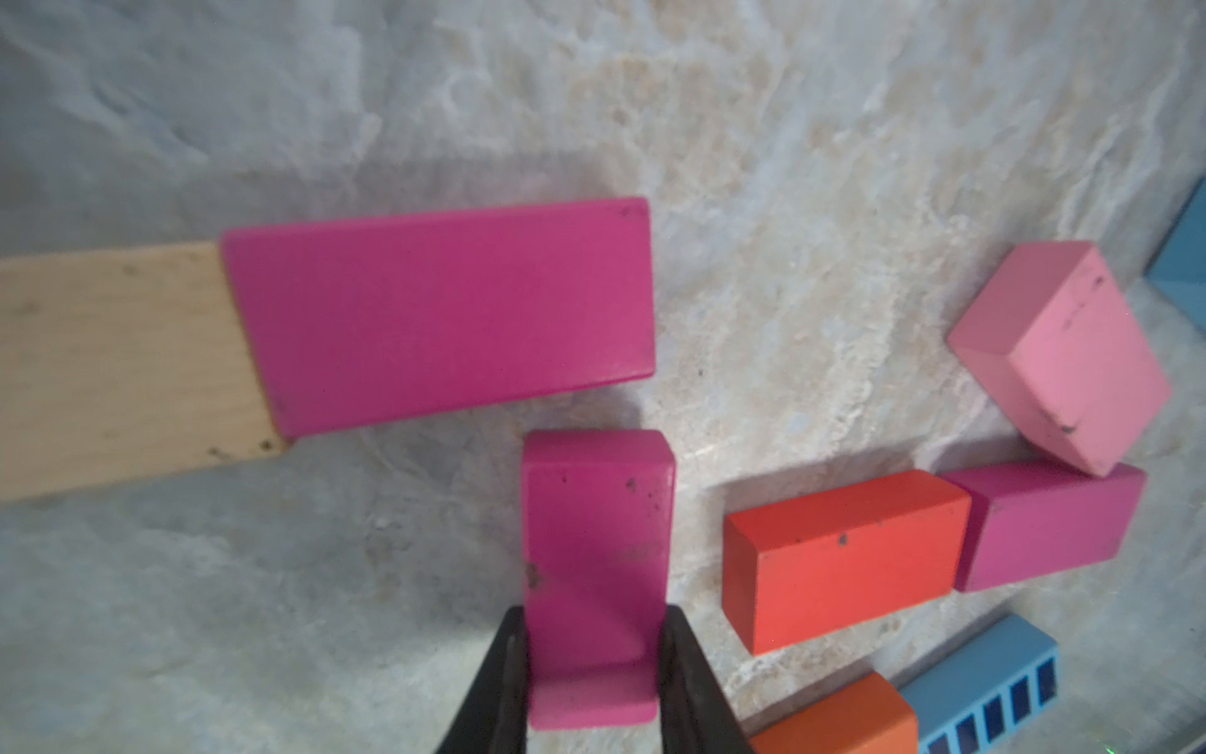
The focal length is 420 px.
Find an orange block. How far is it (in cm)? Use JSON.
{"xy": [835, 558], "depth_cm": 9.9}
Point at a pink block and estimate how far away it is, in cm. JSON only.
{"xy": [597, 477], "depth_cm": 7.6}
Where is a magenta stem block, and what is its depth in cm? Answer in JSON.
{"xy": [1049, 522], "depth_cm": 11.4}
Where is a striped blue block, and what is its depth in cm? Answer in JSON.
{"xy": [994, 684], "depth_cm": 13.7}
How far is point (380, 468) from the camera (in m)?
0.084
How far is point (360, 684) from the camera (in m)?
0.096
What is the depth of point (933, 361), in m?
0.110
